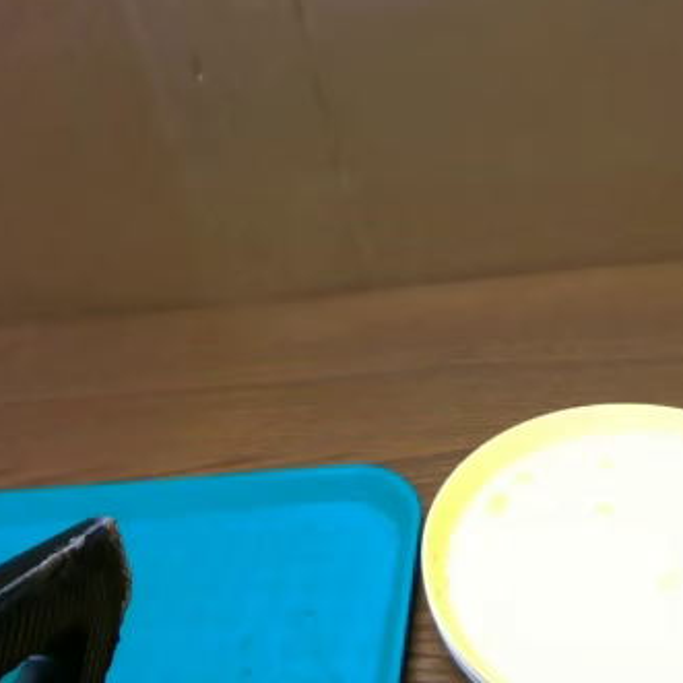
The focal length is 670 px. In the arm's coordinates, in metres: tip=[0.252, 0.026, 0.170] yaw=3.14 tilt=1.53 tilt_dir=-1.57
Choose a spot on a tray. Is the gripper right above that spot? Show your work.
Tray: at (273, 551)
Spot straight below the gripper: below the image
Error right in the image ≈ -0.121 m
Error up in the image ≈ 0.188 m
Image right, in the arm's axes = (cos(yaw), sin(yaw)) = (cos(3.14), sin(3.14)) = (-1.000, 0.002)
Image up, in the arm's axes = (-sin(yaw), cos(yaw)) = (-0.002, -1.000)
Move = error right × image right + error up × image up = -0.121 × (-1.000, 0.002) + 0.188 × (-0.002, -1.000) = (0.121, -0.188) m
Target = tip + move = (0.252, 0.026) + (0.121, -0.188) = (0.373, -0.162) m
Distance to move = √(0.121² + (-0.188)²) = 0.224 m
Lined up (within 0.02 m)? 0.224 ≥ 0.02, so no
